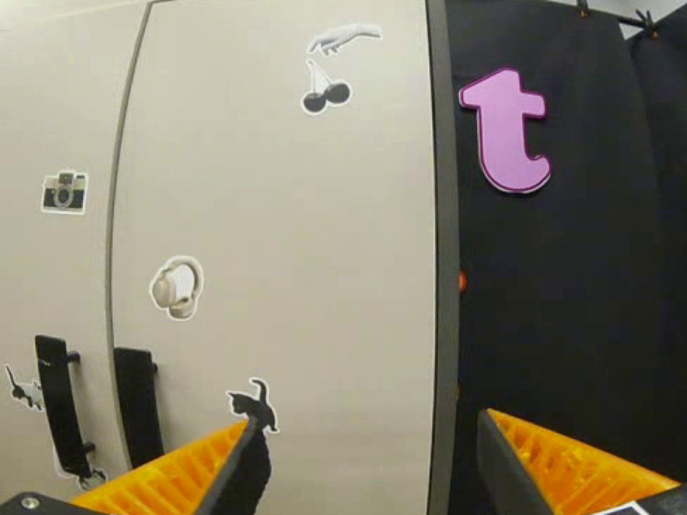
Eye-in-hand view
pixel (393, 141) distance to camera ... 12.5 inches.
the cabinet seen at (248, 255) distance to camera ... 12.3 inches.
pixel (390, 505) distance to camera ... 12.5 inches.
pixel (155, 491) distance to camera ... 4.0 inches.
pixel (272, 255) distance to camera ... 12.4 inches.
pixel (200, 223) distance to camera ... 12.3 inches.
